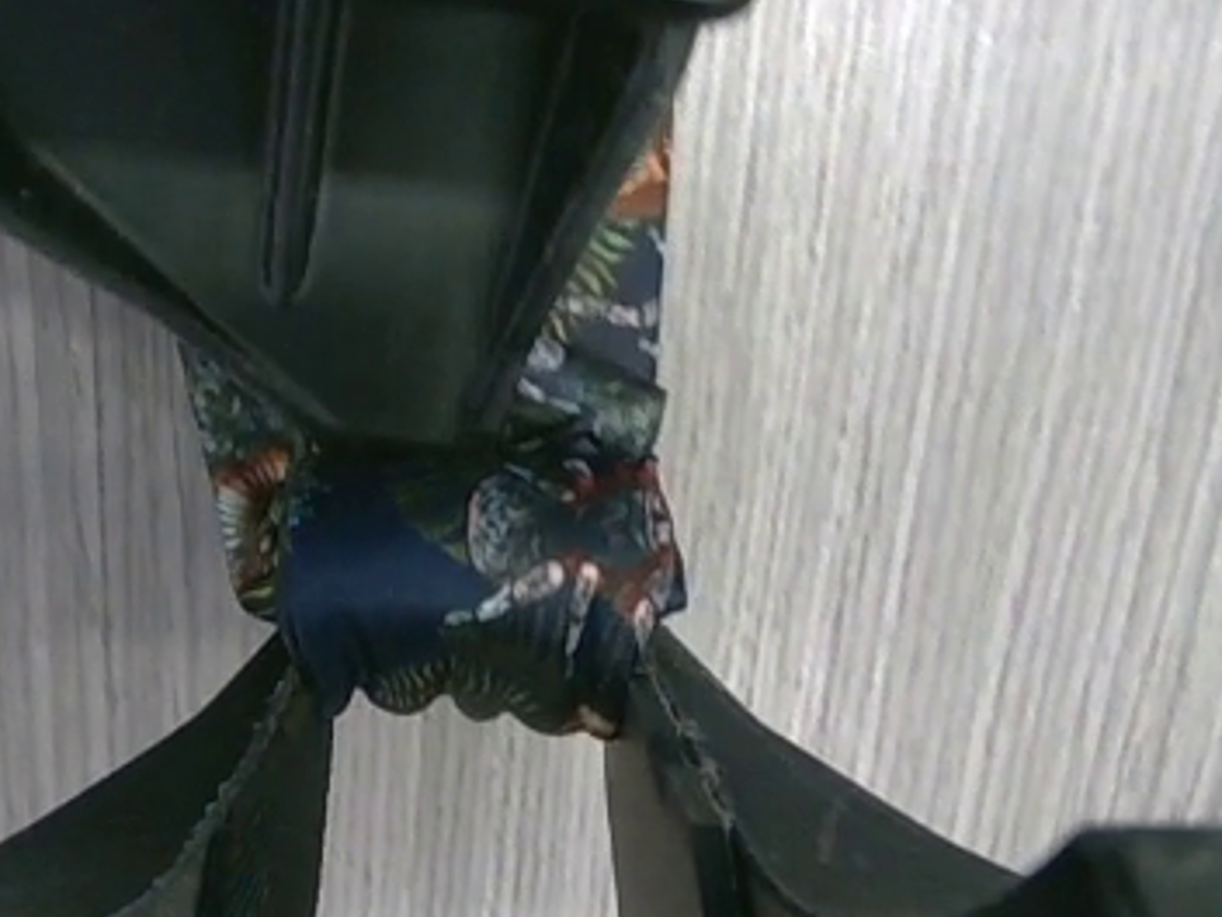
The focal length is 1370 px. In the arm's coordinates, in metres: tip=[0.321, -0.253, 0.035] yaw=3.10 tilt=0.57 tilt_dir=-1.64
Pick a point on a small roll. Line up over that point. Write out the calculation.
Small roll: pixel (456, 581)
Going straight down, the gripper lands at: (479, 633)
Error right in the image: about -0.002 m
Error up in the image: about 0.014 m
Image right, in the arm's axes = (cos(yaw), sin(yaw)) = (cos(3.10), sin(3.10)) = (-0.999, 0.042)
Image up, in the arm's axes = (-sin(yaw), cos(yaw)) = (-0.042, -0.999)
Move = error right * image right + error up * image up = -0.002 * (-0.999, 0.042) + 0.014 * (-0.042, -0.999) = (0.001, -0.014) m
New position = tip + move = (0.321, -0.253) + (0.001, -0.014) = (0.322, -0.267) m
Distance to move = sqrt(0.001^2 + (-0.014)^2) = 0.014 m
Already lined up (within 0.02 m)? 0.014 < 0.02, so yes
